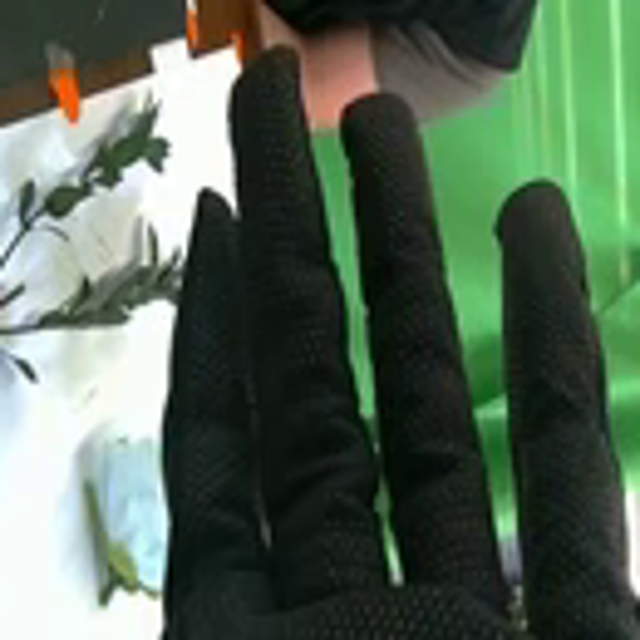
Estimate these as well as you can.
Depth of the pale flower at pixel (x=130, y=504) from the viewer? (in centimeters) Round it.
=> 23 cm
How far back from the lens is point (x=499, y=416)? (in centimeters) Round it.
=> 141 cm
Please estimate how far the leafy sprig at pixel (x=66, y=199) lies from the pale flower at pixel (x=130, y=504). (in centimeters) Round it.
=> 8 cm
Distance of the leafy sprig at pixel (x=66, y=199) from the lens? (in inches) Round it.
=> 10 in
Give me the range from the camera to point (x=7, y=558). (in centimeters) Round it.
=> 20 cm
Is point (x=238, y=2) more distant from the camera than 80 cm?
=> no
